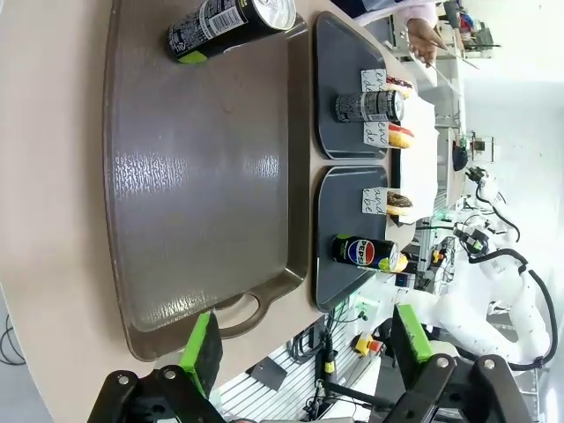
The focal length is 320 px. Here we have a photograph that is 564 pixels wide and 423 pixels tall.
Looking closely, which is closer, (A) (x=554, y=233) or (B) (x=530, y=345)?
(B) (x=530, y=345)

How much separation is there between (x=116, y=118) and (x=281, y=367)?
2.314ft

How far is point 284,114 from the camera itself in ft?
1.34

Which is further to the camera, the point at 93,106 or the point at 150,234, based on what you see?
the point at 150,234

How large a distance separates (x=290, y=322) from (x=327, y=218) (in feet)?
0.61

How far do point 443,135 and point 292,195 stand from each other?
2107 millimetres

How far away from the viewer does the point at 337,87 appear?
1.692ft

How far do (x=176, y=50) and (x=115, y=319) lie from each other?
0.817 feet

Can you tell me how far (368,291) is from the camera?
1069 millimetres

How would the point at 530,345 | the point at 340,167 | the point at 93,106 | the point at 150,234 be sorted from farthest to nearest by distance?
1. the point at 530,345
2. the point at 340,167
3. the point at 150,234
4. the point at 93,106

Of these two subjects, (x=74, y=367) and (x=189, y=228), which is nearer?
(x=74, y=367)

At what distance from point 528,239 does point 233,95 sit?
4078mm

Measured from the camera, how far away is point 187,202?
0.992 feet

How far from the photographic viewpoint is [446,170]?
209.2cm

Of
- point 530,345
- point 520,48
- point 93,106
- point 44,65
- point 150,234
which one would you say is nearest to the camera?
point 44,65

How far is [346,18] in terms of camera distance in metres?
0.52

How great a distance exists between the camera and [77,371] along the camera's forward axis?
0.22 m

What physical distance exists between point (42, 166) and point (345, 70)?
1.676 feet

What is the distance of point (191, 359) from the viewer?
9.7cm

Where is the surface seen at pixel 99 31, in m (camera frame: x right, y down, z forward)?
(-0.155, -0.161, 0.194)

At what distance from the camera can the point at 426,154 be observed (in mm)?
903

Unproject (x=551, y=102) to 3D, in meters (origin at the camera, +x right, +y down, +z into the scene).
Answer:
(3.026, -1.433, 2.548)

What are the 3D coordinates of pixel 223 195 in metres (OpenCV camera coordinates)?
(-0.071, -0.035, 0.341)
